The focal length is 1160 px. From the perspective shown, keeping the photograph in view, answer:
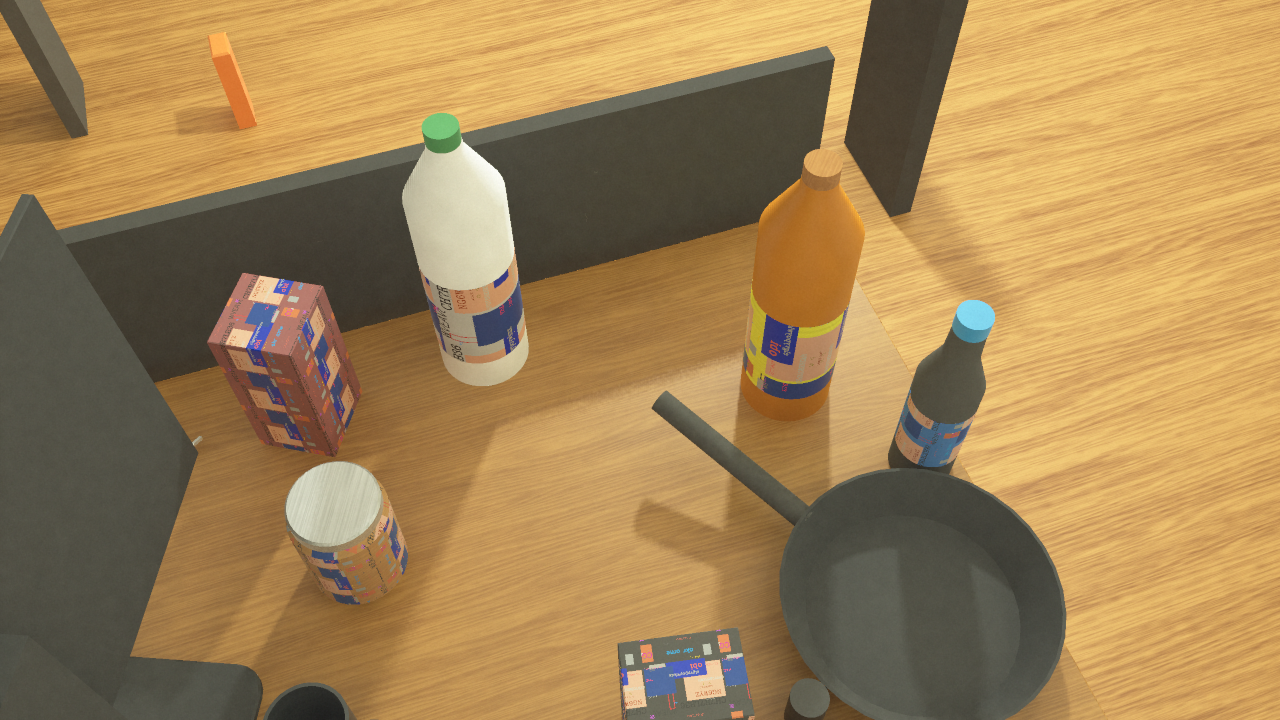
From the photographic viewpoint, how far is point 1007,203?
245.8cm

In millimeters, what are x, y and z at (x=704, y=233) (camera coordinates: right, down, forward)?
(73, -143, 1312)

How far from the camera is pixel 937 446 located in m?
1.02

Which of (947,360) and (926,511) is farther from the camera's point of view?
(926,511)

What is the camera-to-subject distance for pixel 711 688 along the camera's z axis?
814mm

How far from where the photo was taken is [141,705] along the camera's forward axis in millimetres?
965

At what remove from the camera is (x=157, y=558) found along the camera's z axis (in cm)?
94.5

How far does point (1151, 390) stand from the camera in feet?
7.18

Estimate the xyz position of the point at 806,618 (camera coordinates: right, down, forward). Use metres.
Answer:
(0.145, 0.225, 1.010)

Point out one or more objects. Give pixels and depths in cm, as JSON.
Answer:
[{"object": "bottle", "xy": [466, 256], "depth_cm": 99.2}, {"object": "pan", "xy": [908, 588], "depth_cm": 102.6}]

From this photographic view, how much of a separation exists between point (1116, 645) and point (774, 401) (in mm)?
1120

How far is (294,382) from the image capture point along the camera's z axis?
3.298ft

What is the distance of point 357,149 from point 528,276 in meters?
1.43

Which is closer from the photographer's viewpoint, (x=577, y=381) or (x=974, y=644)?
(x=974, y=644)

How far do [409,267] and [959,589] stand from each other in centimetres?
62.3

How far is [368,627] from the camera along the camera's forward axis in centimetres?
101.3

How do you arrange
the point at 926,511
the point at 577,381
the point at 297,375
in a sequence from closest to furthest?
1. the point at 297,375
2. the point at 926,511
3. the point at 577,381

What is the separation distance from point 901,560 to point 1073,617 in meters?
1.05
